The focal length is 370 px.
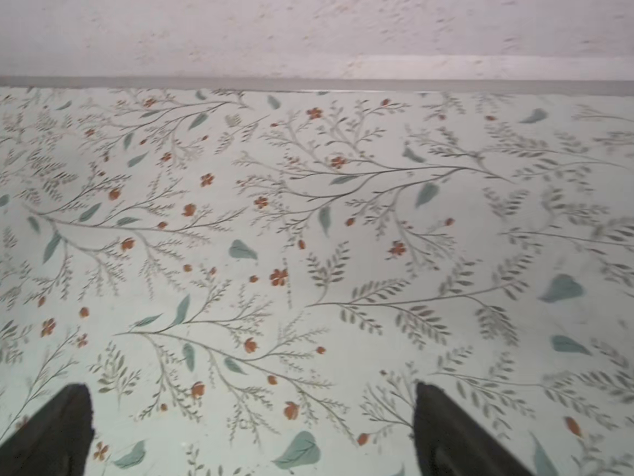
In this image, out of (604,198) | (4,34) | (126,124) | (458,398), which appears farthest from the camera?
(4,34)

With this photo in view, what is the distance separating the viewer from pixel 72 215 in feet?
1.29

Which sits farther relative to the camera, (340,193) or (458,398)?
(340,193)

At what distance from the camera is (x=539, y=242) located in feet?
1.10

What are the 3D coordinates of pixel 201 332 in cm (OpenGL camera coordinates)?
(-10.4, -7.7, -32.3)

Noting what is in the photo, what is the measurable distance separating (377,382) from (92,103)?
50.8 centimetres

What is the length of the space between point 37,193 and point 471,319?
49.6 centimetres

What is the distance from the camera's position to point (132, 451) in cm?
28.5

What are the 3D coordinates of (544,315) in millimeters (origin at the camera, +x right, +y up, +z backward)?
(162, -50, -311)

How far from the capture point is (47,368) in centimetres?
31.8

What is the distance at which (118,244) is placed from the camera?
0.37m

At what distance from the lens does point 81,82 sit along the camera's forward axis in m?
0.51

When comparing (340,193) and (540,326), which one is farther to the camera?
(340,193)

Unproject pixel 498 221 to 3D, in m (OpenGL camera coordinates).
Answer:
(0.151, 0.016, -0.347)

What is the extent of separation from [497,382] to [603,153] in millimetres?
220

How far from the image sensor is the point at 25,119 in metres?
0.49

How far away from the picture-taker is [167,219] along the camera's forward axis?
379mm

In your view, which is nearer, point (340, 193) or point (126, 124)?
point (340, 193)

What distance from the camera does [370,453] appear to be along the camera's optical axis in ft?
0.92

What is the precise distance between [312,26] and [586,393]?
40.5 cm

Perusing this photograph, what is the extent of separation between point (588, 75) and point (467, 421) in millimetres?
462

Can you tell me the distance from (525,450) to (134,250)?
35.2 centimetres

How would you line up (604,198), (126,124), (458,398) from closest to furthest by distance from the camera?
(458,398) < (604,198) < (126,124)
